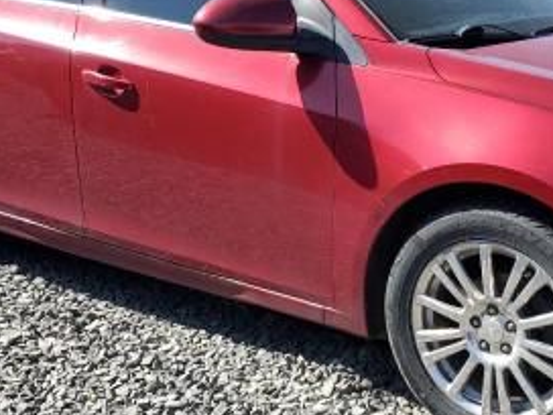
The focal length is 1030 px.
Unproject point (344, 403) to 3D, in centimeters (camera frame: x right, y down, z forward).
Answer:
(22, 63, 332)

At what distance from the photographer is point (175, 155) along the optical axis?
3542mm

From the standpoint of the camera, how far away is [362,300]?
3.20 m

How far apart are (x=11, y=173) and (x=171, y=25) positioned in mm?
1013

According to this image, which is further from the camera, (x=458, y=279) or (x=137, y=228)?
(x=137, y=228)

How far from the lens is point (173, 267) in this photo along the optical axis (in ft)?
12.2

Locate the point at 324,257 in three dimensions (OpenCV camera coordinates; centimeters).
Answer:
(15, 16, 324)

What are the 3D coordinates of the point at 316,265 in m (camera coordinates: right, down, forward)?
(0.13, 0.18, 3.27)

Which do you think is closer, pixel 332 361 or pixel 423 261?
pixel 423 261

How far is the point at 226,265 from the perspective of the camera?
3.52 m

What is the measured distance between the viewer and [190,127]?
3.47 meters

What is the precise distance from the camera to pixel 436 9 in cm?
340

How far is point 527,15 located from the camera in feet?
11.7

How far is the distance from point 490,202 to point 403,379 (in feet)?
2.50

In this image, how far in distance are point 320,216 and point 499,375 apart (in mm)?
733

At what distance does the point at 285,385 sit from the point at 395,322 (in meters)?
0.54

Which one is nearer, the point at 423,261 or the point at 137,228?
the point at 423,261

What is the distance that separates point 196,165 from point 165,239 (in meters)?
0.34

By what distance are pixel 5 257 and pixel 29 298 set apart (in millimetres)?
569

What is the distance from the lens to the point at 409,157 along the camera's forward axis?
9.69ft

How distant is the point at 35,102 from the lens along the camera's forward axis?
13.0ft
